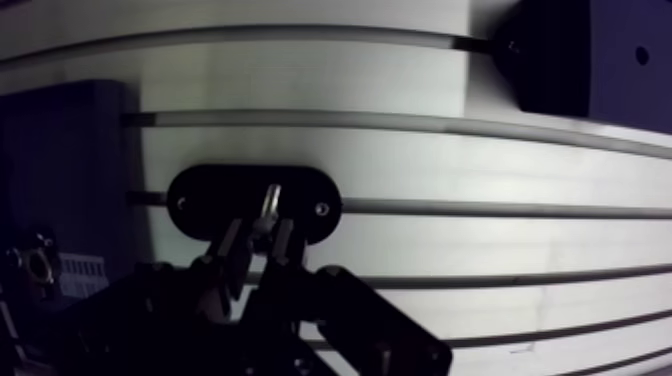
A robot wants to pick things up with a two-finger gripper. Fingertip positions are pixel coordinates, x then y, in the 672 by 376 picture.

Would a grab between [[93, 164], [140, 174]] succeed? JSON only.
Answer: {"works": true}

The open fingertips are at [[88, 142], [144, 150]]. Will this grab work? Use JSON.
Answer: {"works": true}

